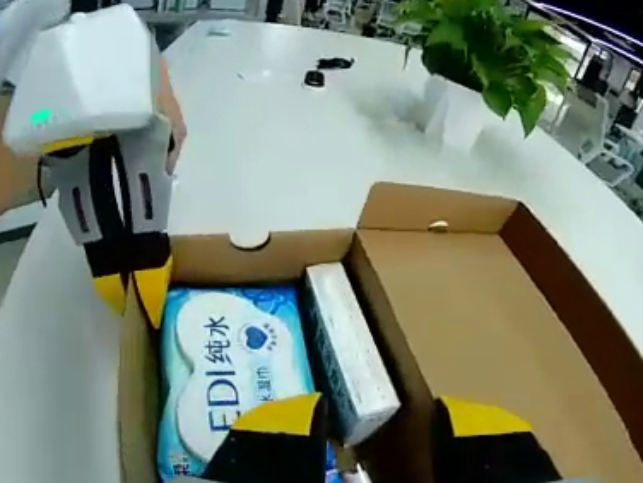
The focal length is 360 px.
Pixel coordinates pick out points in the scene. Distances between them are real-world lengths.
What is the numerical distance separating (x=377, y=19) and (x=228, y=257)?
5.751 meters

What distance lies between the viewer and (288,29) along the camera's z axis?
53.59 inches

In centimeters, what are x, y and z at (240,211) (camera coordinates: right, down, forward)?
(-9.2, -3.3, 39.8)

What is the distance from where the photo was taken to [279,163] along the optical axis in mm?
488

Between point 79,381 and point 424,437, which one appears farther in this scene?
point 79,381

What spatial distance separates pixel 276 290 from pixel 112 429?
16.4 centimetres

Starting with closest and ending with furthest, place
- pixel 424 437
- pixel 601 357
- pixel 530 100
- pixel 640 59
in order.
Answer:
pixel 424 437
pixel 601 357
pixel 530 100
pixel 640 59

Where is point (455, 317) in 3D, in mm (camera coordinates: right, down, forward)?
(84, 49, 214)

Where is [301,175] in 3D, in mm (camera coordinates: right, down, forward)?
(-27, -88, 477)

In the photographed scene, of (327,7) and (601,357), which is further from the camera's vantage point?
(327,7)

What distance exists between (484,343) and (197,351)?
175 millimetres

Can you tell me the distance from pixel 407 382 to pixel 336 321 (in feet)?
0.202

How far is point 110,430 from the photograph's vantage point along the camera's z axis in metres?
0.197

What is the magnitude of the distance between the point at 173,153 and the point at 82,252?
0.693 feet

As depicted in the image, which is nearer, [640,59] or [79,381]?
[79,381]

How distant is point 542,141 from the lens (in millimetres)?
882

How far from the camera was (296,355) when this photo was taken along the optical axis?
0.212 m

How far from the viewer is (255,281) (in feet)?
0.850

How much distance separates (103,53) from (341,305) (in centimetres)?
20.1

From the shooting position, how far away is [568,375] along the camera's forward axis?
0.194 metres

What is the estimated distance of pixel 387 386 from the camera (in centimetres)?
19.6

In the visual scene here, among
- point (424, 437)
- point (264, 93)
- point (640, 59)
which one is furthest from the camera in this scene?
point (640, 59)

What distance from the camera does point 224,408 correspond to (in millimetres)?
174
